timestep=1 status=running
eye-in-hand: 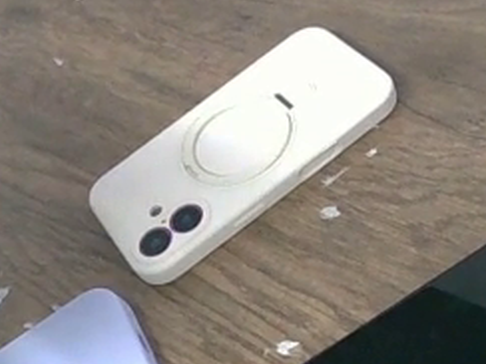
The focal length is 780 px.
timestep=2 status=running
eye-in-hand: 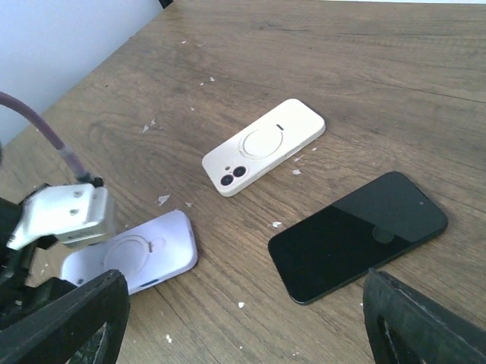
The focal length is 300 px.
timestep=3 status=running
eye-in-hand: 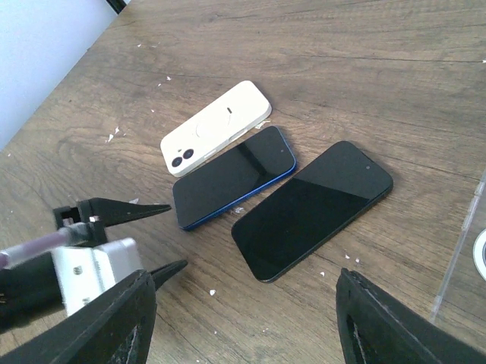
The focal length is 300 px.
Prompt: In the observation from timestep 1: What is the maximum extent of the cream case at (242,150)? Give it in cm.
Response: Around 15.0cm.

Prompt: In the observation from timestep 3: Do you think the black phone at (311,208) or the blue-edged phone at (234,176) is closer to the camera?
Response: The black phone.

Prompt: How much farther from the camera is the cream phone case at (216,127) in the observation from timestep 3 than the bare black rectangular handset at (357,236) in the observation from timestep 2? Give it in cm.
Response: 11.1cm.

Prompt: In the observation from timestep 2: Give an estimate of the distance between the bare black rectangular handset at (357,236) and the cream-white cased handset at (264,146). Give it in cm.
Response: Around 15.1cm.

